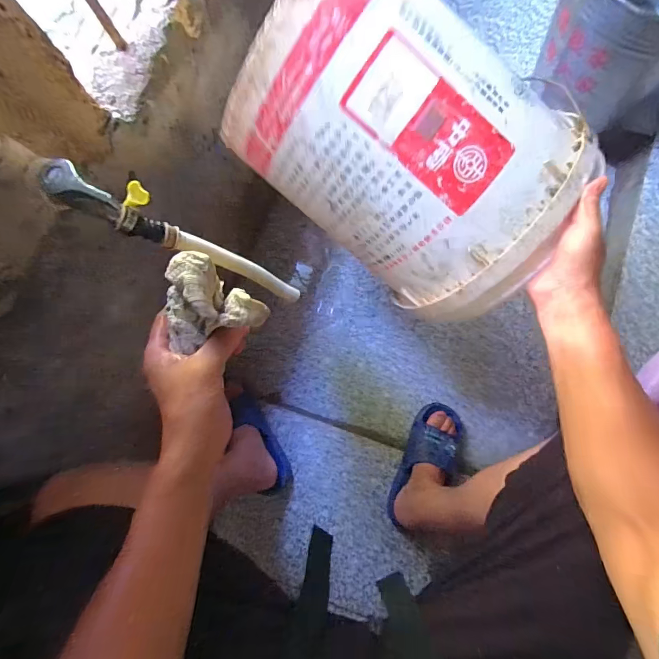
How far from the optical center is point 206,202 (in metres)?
0.680

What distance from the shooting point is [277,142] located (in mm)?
402

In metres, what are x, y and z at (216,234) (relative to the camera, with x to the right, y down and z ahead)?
(-0.221, -0.185, 0.741)

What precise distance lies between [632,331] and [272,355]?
73.2 cm

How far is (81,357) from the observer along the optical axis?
51.0 centimetres

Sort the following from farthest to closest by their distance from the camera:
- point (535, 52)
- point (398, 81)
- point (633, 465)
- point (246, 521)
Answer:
point (535, 52)
point (246, 521)
point (398, 81)
point (633, 465)

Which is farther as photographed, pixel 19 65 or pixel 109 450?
pixel 109 450

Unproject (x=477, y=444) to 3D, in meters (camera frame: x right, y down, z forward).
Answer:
(0.316, 0.244, 0.805)

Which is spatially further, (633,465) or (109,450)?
(109,450)

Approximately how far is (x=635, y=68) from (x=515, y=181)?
1.657 ft

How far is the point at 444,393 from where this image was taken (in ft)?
2.714

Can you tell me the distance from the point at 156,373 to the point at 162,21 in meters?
0.434

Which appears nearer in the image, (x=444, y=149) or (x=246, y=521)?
(x=444, y=149)

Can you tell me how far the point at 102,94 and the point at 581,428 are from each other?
24.96 inches

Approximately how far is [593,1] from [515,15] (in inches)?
12.62

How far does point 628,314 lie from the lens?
0.742 meters

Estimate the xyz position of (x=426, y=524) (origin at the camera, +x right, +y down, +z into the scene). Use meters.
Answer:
(0.160, 0.322, 0.623)

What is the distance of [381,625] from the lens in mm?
373

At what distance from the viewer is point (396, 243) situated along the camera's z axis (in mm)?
439

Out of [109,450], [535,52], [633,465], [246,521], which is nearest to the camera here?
[633,465]

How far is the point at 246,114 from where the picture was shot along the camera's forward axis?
1.279 feet

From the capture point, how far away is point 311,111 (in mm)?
370

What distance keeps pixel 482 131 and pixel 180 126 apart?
42.3cm
